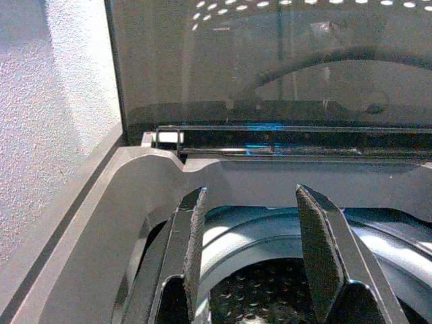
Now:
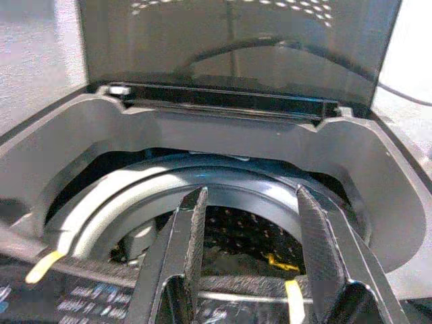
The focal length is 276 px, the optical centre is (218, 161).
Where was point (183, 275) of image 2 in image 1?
on the gripper
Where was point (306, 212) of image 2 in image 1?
on the gripper
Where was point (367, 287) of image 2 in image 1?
on the gripper
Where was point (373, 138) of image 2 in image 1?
out of view
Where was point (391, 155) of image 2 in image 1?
out of view
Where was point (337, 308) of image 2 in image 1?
on the gripper
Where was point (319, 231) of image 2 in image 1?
on the gripper
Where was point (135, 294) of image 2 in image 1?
on the gripper
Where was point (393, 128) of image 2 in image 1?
out of view
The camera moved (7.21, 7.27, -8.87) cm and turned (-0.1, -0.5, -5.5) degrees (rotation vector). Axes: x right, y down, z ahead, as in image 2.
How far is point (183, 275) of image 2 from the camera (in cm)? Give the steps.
Match in image 1: it moves with the camera, so can't triangulate
Estimated depth ≈ 6.9 cm
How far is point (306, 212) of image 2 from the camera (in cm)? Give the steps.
Match in image 1: it moves with the camera, so can't triangulate
Estimated depth ≈ 9.8 cm
